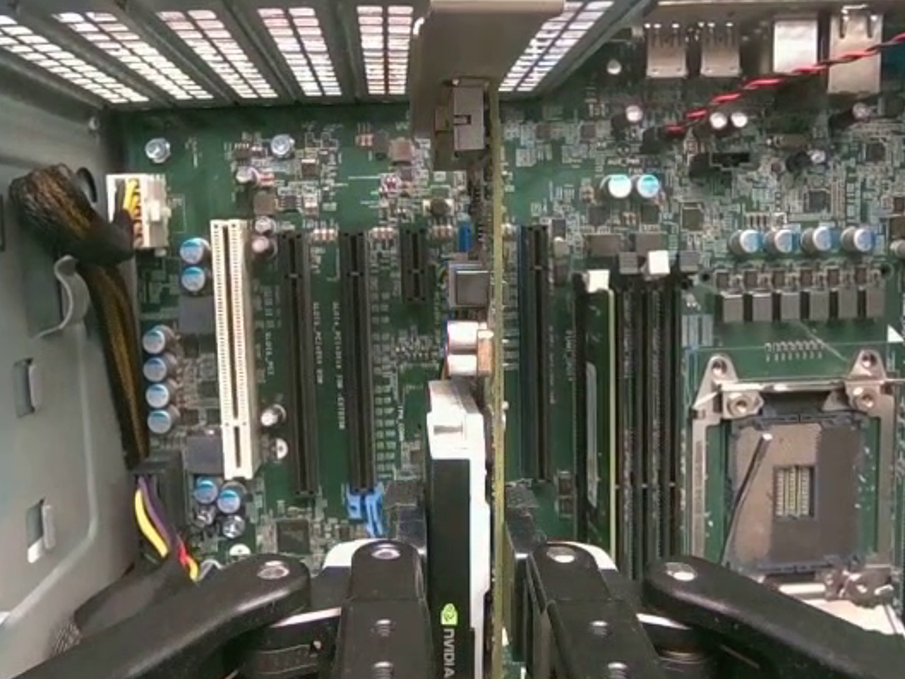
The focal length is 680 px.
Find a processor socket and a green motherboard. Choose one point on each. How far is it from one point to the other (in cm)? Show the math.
Processor socket: pixel (791, 470), depth ≈ 24.4 cm
Green motherboard: pixel (319, 184), depth ≈ 23.1 cm
Gap in the image plane ≈ 19.8 cm
Depth gap = 24.4 − 23.1 = 1.3 cm
Total distance = √(gap in the image plane² + depth gap²) = √(19.8² + 1.3²) = 19.8 cm
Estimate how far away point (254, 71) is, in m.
0.18
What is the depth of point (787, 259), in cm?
23.9
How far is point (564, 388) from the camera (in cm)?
23.9
